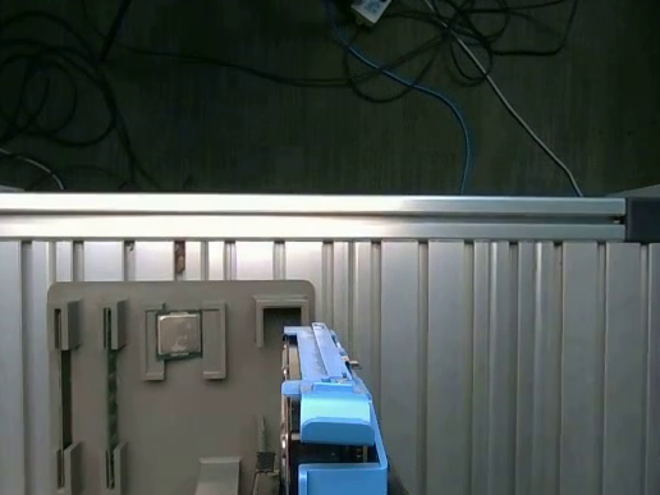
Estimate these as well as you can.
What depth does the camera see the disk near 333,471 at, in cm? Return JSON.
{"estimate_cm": 10.9}
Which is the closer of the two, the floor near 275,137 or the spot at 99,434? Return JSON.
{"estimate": "spot at 99,434"}
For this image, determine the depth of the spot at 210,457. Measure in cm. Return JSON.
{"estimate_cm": 38.3}
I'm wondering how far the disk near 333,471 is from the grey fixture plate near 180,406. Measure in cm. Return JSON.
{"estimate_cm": 30.7}
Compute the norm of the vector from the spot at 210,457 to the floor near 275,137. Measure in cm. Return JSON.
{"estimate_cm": 95.3}
